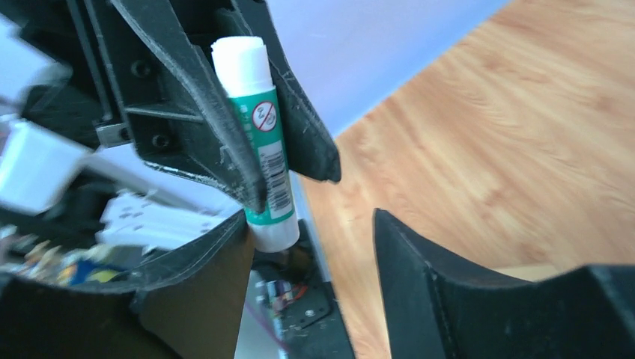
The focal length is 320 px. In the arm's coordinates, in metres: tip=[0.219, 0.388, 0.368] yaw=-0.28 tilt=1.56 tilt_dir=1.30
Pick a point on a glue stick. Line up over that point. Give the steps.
Glue stick: pixel (239, 51)
Going straight down, the gripper lands at: (301, 216)
Gap right in the image ≈ 0.030 m (measured in the arm's xy plane; from this camera angle, the point appears left of the landing spot)
Gap up in the image ≈ 0.012 m
Image right, in the arm's axes = (cos(yaw), sin(yaw)) = (cos(-0.28), sin(-0.28)) = (0.961, -0.276)
Image up, in the arm's axes = (-sin(yaw), cos(yaw)) = (0.276, 0.961)
Move = gap right × image right + gap up × image up = 0.030 × (0.961, -0.276) + 0.012 × (0.276, 0.961) = (0.032, 0.003) m
Goal = tip + move = (0.219, 0.388) + (0.032, 0.003) = (0.251, 0.391) m
Distance to move = √(0.032² + 0.003²) = 0.032 m
Lined up before the move (within 0.02 m)? 0.032 ≥ 0.02, so no
